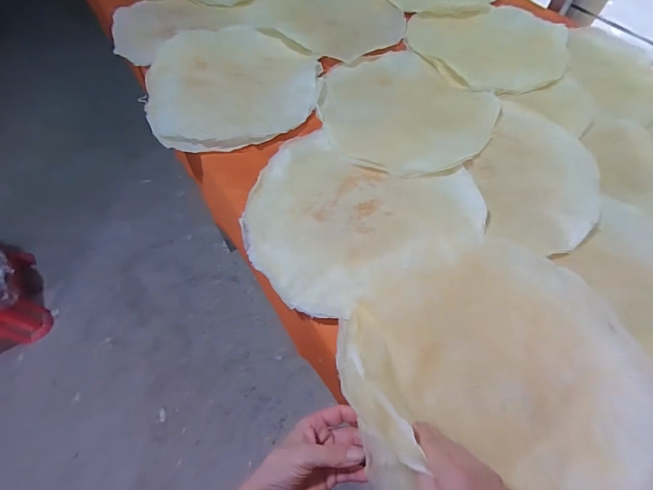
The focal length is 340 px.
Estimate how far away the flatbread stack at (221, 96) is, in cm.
70.6
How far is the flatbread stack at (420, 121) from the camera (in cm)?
67.1
